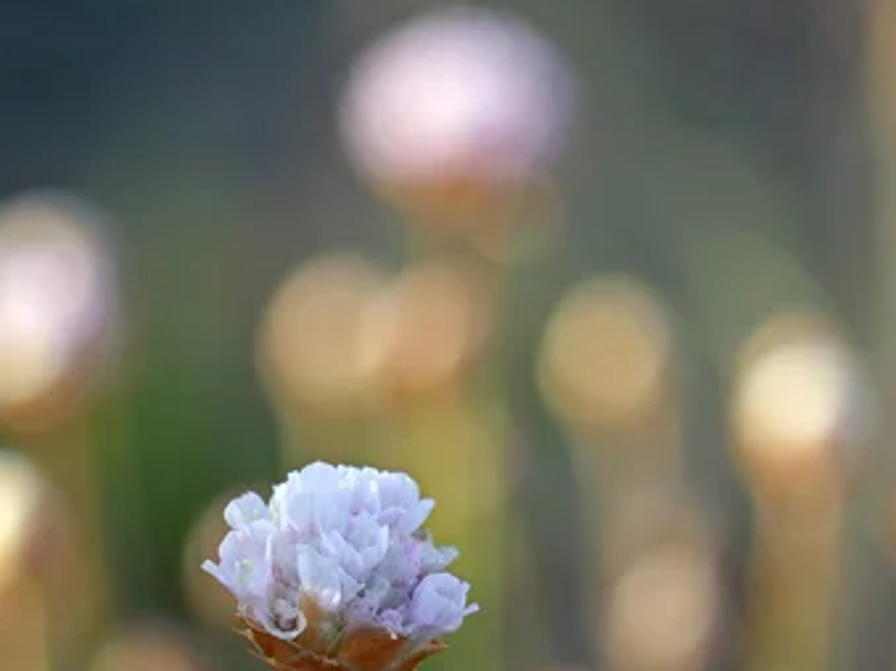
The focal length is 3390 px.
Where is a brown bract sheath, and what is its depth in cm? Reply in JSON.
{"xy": [344, 659], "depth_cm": 21.5}
